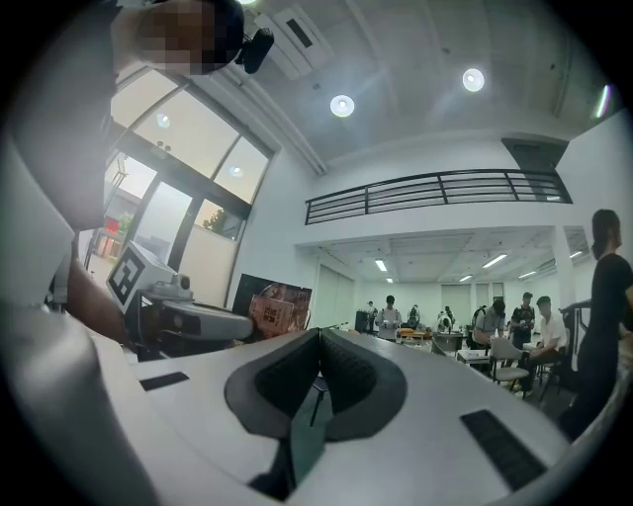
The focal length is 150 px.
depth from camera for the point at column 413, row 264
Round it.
482 centimeters
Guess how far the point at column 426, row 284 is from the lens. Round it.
691 centimeters
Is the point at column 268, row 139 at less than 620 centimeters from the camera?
yes
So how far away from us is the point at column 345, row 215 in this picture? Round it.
366 centimeters
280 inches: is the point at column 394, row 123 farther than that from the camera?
no
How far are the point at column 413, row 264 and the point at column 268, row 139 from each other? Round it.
615 centimeters
